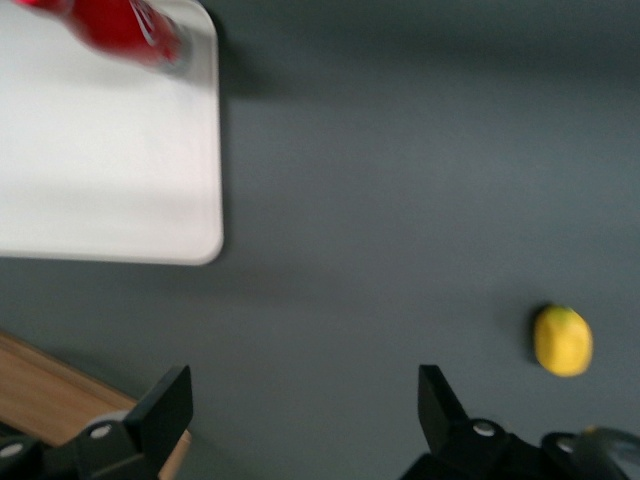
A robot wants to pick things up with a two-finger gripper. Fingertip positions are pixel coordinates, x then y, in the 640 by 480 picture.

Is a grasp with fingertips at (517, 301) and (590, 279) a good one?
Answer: No

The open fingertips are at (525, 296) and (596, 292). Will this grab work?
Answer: No

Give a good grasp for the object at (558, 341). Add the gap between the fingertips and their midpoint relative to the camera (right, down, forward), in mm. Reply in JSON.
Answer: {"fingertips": [[520, 332], [591, 335]], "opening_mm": 83, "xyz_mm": [268, 108, 444]}

